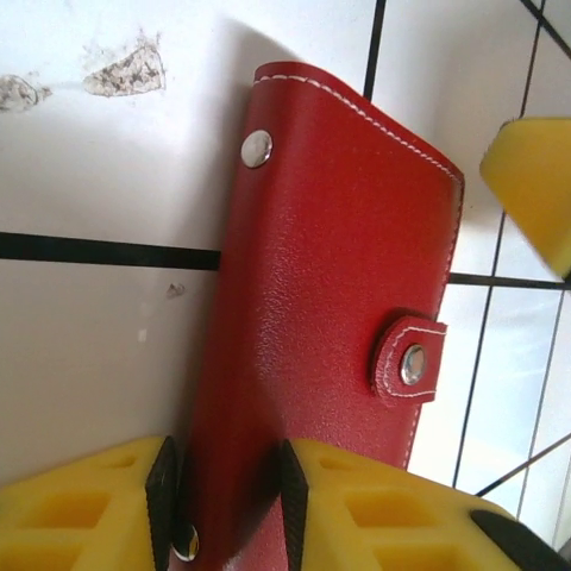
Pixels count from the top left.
Input: State the distance between the gripper fingertips and the red card holder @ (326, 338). Say it as you would aloud.
Output: three centimetres
